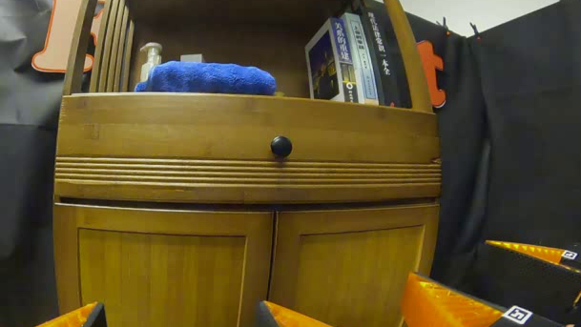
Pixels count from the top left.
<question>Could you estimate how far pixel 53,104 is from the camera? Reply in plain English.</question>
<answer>The depth is 553 mm.</answer>
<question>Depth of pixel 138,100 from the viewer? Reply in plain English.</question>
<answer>It's 310 mm away.</answer>
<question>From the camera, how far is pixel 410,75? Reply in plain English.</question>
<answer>478 mm or so.</answer>
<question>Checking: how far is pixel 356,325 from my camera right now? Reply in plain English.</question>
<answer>Maybe 395 mm.</answer>
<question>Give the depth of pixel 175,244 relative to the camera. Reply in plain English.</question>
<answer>Maybe 314 mm.</answer>
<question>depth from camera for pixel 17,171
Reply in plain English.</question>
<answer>The camera is 480 mm from pixel 17,171.</answer>
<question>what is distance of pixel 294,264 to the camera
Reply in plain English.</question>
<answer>Estimated at 359 mm.</answer>
